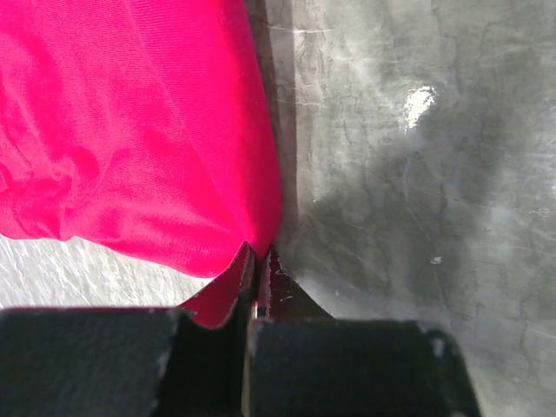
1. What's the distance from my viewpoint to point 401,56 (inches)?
3.9 inches
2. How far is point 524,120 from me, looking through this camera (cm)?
8.7 centimeters
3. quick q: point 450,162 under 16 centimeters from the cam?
yes
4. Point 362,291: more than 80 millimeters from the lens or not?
yes
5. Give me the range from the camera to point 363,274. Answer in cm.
13.0 centimeters
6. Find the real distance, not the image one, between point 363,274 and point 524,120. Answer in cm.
7.2 centimeters
